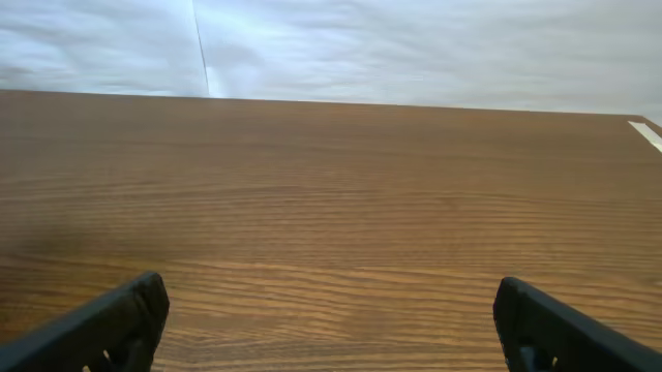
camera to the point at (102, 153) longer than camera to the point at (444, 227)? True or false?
True.
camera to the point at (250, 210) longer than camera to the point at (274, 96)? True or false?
False.
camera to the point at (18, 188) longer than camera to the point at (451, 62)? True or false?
False.
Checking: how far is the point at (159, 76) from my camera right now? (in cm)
The point at (159, 76) sits about 60.8 cm away.
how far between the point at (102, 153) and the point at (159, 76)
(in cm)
roughly 21.1 cm
